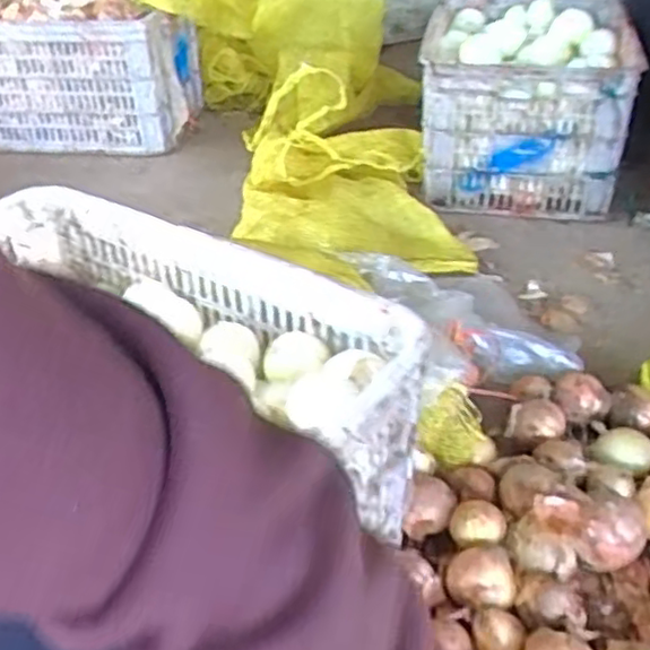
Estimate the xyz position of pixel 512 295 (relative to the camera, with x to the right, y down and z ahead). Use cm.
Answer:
(27.3, -4.3, 110.9)

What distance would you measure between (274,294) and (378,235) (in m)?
0.47

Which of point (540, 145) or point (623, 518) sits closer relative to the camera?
point (623, 518)

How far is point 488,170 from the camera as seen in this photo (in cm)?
126.1

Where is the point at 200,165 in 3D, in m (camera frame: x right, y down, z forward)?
(-0.247, -0.317, 1.523)

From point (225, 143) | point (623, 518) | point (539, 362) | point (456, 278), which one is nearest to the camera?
point (623, 518)

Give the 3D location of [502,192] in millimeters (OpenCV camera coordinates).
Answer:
(300, -223, 1287)

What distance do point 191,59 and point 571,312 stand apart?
1006 mm

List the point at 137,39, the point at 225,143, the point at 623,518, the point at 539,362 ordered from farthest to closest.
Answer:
the point at 225,143 → the point at 137,39 → the point at 539,362 → the point at 623,518

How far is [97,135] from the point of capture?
163.6cm

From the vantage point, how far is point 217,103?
170.9 centimetres

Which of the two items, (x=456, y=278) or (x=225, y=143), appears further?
(x=225, y=143)

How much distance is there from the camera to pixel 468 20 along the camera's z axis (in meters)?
1.45

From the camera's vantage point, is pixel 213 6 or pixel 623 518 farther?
pixel 213 6

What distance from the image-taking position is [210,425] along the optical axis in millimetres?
226

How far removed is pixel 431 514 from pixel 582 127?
0.69 meters

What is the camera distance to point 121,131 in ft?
5.27

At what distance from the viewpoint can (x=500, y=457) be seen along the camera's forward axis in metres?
0.83

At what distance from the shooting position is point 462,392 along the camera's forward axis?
2.756ft

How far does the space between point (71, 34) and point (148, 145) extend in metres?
0.25

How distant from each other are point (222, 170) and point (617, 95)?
73.3 cm

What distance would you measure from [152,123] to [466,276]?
31.46 inches

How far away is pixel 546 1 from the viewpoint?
4.307 ft
